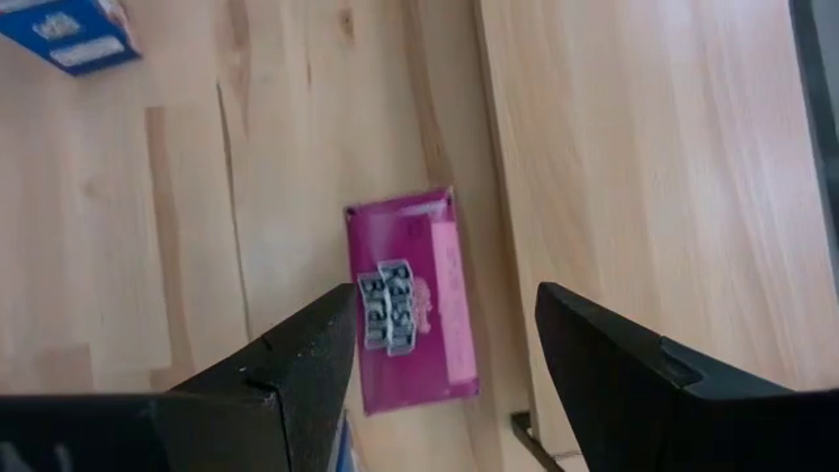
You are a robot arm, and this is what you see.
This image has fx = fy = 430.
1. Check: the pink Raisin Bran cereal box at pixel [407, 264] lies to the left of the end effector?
Yes.
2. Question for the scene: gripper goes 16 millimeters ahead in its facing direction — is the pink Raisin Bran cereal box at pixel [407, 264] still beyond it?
Yes.
